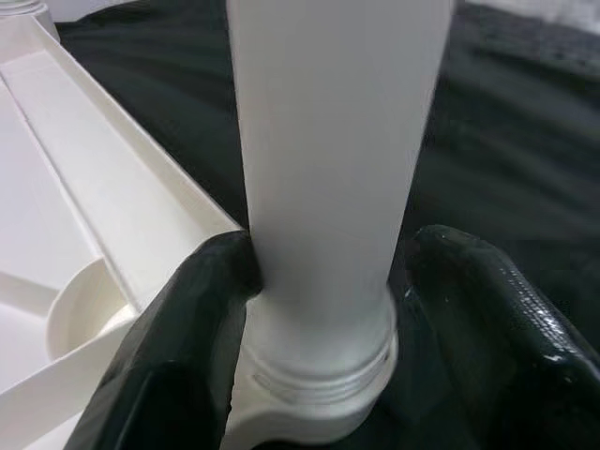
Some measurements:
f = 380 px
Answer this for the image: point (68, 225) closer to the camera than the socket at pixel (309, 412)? no
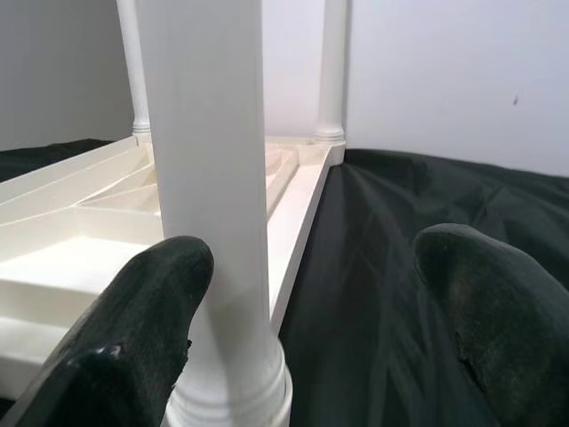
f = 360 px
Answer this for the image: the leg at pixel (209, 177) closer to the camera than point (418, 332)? yes
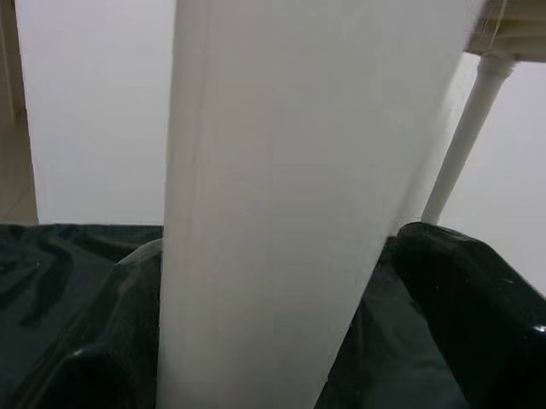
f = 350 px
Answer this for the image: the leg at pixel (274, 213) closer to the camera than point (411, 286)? yes
